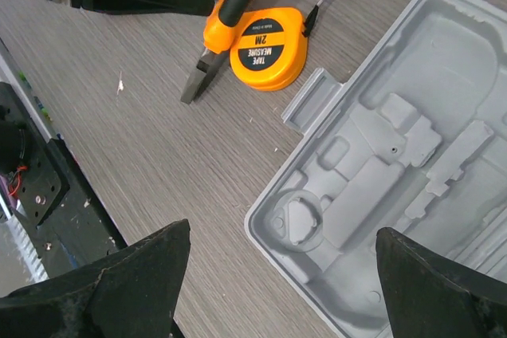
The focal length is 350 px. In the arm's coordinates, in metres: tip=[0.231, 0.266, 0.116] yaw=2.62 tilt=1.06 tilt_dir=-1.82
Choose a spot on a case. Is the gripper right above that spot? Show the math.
Case: pixel (458, 151)
Spot straight below the gripper: (339, 232)
Error right in the picture ≈ 0.073 m
Error up in the picture ≈ 0.046 m
Picture right, in the arm's axes = (cos(yaw), sin(yaw)) = (cos(2.62), sin(2.62)) = (-0.867, 0.498)
Picture up, in the arm's axes = (-sin(yaw), cos(yaw)) = (-0.498, -0.867)
Move = error right × picture right + error up × picture up = 0.073 × (-0.867, 0.498) + 0.046 × (-0.498, -0.867) = (-0.086, -0.004) m
Target = tip + move = (0.231, 0.266) + (-0.086, -0.004) = (0.145, 0.262) m
Distance to move = √((-0.086)² + (-0.004)²) = 0.086 m
Lined up (within 0.02 m)? 0.086 ≥ 0.02, so no
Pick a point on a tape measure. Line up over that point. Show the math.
Tape measure: pixel (268, 51)
Spot straight below the gripper: (339, 232)
Error right in the picture ≈ -0.048 m
Error up in the picture ≈ 0.132 m
Picture right, in the arm's axes = (cos(yaw), sin(yaw)) = (cos(2.62), sin(2.62)) = (-0.867, 0.498)
Picture up, in the arm's axes = (-sin(yaw), cos(yaw)) = (-0.498, -0.867)
Move = error right × picture right + error up × picture up = -0.048 × (-0.867, 0.498) + 0.132 × (-0.498, -0.867) = (-0.024, -0.138) m
Target = tip + move = (0.231, 0.266) + (-0.024, -0.138) = (0.207, 0.128) m
Distance to move = √((-0.024)² + (-0.138)²) = 0.140 m
Lined up to begin with (within 0.02 m)? 0.140 ≥ 0.02, so no
